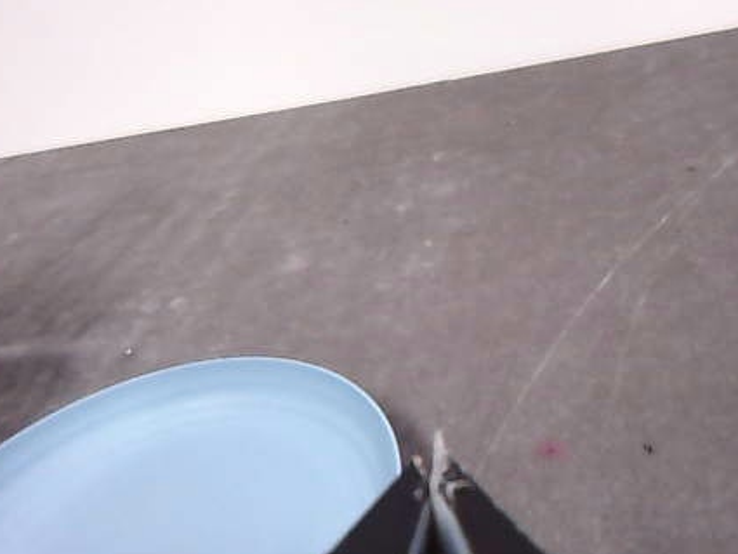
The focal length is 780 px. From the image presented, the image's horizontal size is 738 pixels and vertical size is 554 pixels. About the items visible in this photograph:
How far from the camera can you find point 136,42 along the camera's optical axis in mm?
808

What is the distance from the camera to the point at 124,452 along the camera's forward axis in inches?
13.95

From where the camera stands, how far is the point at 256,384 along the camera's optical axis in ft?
1.18

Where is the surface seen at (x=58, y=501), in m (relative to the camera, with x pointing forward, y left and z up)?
(0.337, 0.130, -0.094)

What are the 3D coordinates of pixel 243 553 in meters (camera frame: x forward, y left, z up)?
(0.289, 0.046, -0.102)

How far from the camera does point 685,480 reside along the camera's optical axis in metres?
0.27

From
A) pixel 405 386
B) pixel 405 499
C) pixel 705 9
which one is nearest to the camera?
pixel 405 499

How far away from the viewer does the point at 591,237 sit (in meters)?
0.43

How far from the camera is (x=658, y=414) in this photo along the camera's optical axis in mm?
300

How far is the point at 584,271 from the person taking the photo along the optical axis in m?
0.40

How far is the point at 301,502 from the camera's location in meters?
0.30

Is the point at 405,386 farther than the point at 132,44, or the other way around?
the point at 132,44

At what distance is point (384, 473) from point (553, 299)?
0.484 ft

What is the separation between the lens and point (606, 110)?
59.4 cm

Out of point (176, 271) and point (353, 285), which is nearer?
point (353, 285)

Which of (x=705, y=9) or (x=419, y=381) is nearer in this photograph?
(x=419, y=381)

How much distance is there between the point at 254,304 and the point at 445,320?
124mm

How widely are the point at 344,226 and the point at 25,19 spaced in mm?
483

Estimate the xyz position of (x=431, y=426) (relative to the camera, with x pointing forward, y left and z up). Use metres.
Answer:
(0.330, -0.027, -0.064)

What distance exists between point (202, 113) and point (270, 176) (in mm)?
225

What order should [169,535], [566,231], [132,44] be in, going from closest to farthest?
[169,535], [566,231], [132,44]

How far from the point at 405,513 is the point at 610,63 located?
2.164 ft

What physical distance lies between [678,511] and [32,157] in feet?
2.57
